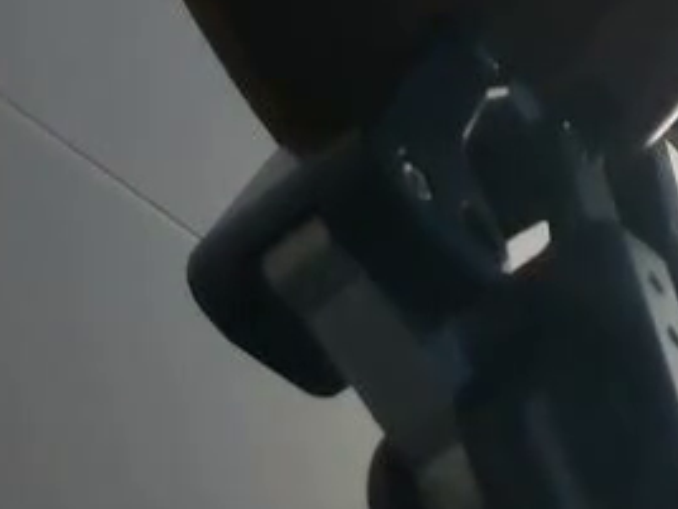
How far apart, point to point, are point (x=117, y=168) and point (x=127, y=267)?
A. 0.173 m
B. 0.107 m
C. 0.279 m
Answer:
B
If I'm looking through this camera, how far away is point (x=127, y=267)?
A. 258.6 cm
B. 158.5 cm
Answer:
B
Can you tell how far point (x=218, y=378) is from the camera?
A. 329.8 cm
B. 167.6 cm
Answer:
B
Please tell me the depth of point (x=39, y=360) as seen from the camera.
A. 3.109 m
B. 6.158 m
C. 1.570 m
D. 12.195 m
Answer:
C
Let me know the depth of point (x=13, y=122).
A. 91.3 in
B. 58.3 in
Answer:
B
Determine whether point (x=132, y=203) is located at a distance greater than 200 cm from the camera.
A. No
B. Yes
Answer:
A
